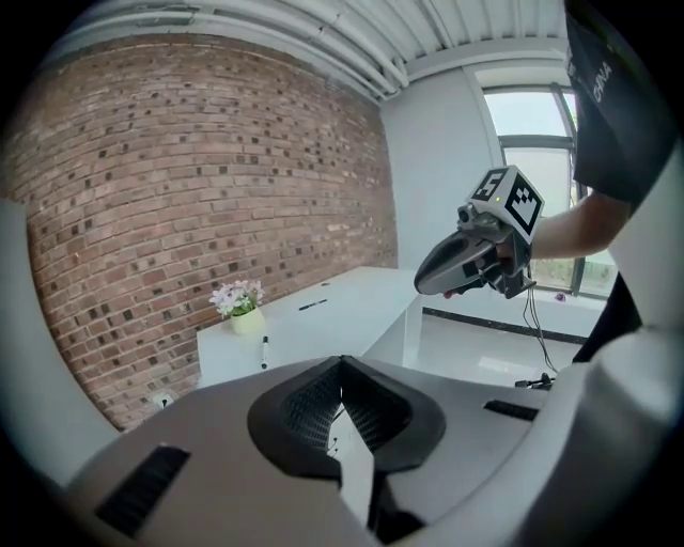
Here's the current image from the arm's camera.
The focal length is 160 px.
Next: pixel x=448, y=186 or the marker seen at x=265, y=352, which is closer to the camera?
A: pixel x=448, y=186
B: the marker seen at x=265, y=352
B

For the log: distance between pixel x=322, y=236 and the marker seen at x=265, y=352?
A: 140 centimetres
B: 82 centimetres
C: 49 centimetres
B

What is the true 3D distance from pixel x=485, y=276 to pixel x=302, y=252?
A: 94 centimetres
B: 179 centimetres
A

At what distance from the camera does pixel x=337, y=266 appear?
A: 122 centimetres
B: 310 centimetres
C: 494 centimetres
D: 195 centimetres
A

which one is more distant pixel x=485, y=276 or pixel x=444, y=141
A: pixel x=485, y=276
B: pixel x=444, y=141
B

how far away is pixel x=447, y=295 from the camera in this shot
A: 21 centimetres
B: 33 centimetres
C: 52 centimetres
A

